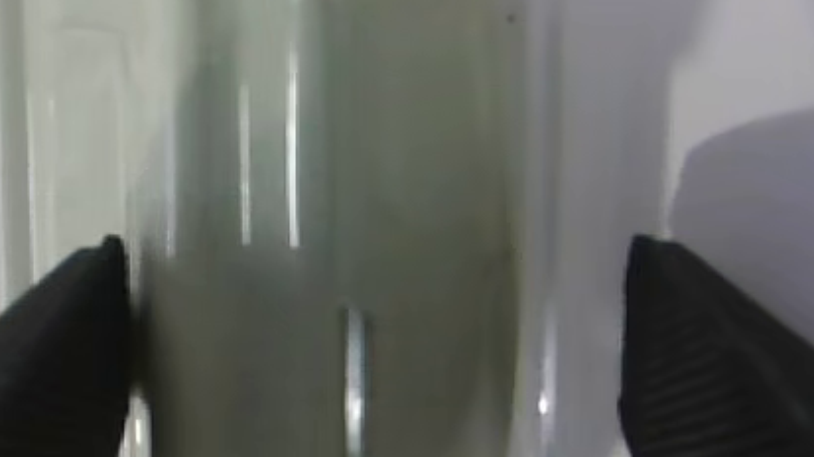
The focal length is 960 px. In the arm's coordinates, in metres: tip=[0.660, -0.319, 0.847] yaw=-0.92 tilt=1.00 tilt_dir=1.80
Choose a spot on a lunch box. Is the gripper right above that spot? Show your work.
Lunch box: pixel (316, 253)
Going straight down, the gripper lands at: (371, 302)
Offset right in the picture ≈ 0.015 m (measured parallel to the ground, though from here the point appears left of the landing spot)
Offset up in the picture ≈ 0.011 m
Picture right, in the arm's axes = (cos(yaw), sin(yaw)) = (cos(-0.92), sin(-0.92)) = (0.606, -0.796)
Picture up, in the arm's axes = (-sin(yaw), cos(yaw)) = (0.796, 0.606)
Move = offset right * picture right + offset up * picture up = 0.015 * (0.606, -0.796) + 0.011 * (0.796, 0.606) = (0.018, -0.005) m
New position = tip + move = (0.660, -0.319) + (0.018, -0.005) = (0.678, -0.324) m
Distance to move = sqrt(0.018^2 + (-0.005)^2) = 0.019 m
Lined up (within 0.02 m)? 0.019 < 0.02, so yes
